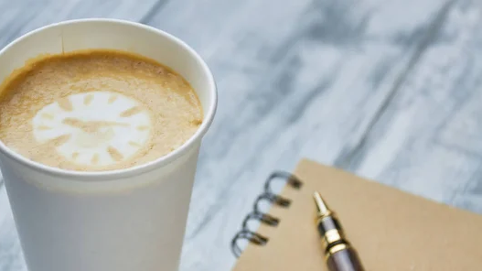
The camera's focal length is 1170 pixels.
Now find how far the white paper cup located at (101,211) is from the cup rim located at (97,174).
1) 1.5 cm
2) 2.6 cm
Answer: 2)
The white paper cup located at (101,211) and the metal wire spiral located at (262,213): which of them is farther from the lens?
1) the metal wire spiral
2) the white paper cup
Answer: 1)
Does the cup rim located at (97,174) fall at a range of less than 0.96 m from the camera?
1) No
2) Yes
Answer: 2)
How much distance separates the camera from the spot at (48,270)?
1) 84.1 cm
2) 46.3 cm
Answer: 2)
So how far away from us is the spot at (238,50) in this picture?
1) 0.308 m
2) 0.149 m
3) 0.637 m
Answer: 3)
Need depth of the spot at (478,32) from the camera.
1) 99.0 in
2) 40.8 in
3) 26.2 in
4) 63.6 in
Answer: 3)
